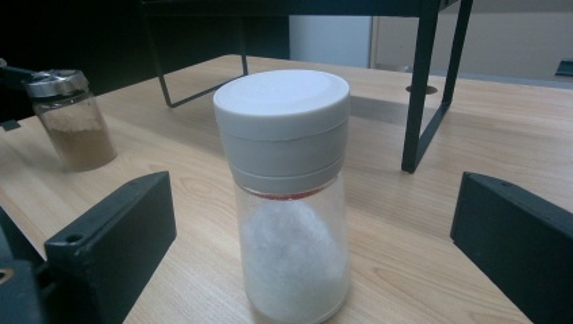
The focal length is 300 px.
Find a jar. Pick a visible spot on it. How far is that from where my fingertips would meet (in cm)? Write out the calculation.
Where the fingertips would meet: pixel (309, 179), depth ≈ 11.2 cm
Jar: pixel (281, 108), depth ≈ 10.6 cm
Forward = object depth - fingertip depth = 10.6 - 11.2 = -0.6 cm
Right of the fingertips ≈ -1.0 cm
Down from the fingertips ≈ -2.6 cm
Straight-line distance = sqrt(forward^2 + right^2 + down^2) = sqrt((-0.6)^2 + (-1.0)^2 + (-2.6)^2) = 2.8 cm
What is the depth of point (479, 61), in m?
1.355
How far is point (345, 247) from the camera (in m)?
0.168
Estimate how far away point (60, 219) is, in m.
0.286
